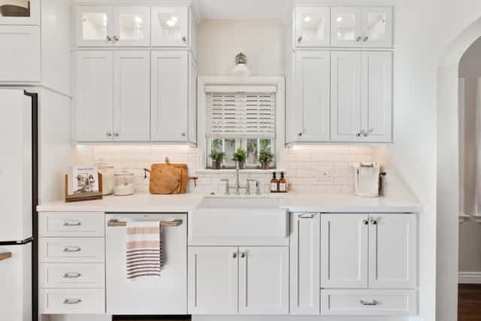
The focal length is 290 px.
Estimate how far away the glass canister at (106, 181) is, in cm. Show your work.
Edge pixels: (103, 162), (109, 195)
True size: about 32.2 cm
Size in pixels = sqrt((109 - 103)^2 + (195 - 162)^2) = 34 px
Distance = focal length * true size / size in pixels = 290 * 32.2 / 34 = 274.6 cm
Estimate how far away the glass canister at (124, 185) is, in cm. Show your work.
Edge pixels: (124, 171), (124, 195)
True size: about 24.5 cm
Size in pixels = 195 - 171 = 24 px
Distance = focal length * true size / size in pixels = 290 * 24.5 / 24 = 296.0 cm
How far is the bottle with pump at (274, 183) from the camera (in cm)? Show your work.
Edge pixels: (274, 171), (274, 192)
True size: about 21.2 cm
Size in pixels = 192 - 171 = 21 px
Distance = focal length * true size / size in pixels = 290 * 21.2 / 21 = 292.8 cm
